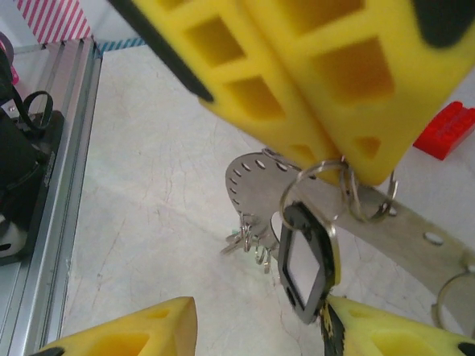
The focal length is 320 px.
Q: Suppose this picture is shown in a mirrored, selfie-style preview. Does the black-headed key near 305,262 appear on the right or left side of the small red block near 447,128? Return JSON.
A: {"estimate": "right"}
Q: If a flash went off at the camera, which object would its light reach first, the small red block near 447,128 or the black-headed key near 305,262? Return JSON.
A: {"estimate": "the black-headed key"}
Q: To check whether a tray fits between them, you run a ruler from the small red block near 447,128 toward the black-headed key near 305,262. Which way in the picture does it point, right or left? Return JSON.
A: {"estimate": "left"}
